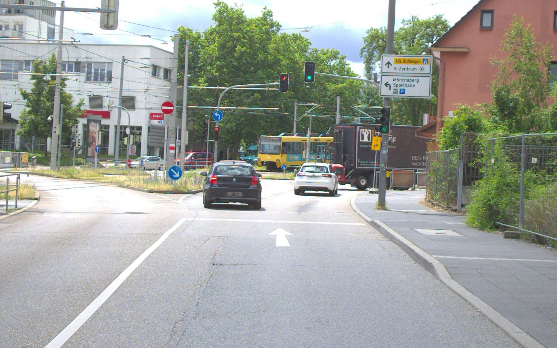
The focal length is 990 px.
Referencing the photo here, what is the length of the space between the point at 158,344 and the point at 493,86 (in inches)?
1455

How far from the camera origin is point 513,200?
20.2 meters

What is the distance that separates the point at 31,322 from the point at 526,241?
11629 millimetres

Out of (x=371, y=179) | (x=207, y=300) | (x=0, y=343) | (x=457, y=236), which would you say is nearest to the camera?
(x=0, y=343)

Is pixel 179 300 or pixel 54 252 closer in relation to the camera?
pixel 179 300

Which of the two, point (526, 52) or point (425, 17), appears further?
point (425, 17)

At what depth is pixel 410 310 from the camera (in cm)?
1019

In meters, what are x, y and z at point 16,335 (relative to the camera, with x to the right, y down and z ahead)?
(-2.17, 1.36, 8.28)

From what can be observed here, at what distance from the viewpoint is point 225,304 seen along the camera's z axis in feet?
33.1

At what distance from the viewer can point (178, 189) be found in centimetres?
4046

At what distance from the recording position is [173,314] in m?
9.60

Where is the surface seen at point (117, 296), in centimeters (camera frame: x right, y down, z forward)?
(-170, 134, 1059)

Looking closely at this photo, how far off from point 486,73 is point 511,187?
76.1ft

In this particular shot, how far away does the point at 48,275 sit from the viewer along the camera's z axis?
480 inches

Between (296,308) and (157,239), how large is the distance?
8.12m

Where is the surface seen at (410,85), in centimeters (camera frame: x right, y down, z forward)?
(417, -264, 3098)

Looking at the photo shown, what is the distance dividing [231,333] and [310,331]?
72cm

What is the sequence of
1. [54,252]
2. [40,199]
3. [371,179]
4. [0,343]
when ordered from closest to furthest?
[0,343] → [54,252] → [40,199] → [371,179]

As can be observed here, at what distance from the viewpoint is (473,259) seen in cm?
1465

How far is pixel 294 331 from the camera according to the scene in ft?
28.6

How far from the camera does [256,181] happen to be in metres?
29.2

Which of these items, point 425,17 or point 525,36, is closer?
point 525,36

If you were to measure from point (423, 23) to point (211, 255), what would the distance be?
206 feet
